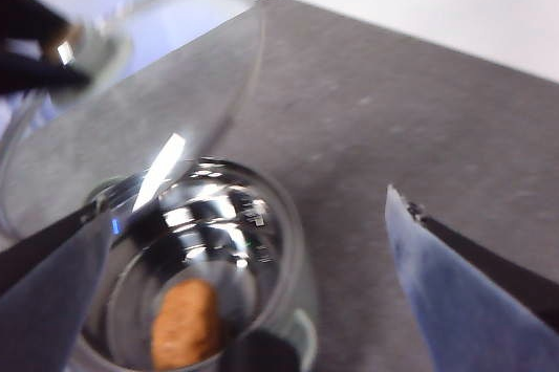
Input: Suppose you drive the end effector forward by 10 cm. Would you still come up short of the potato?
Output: Yep.
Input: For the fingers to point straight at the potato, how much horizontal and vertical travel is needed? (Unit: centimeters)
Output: Left 5.7 cm, then down 24.6 cm.
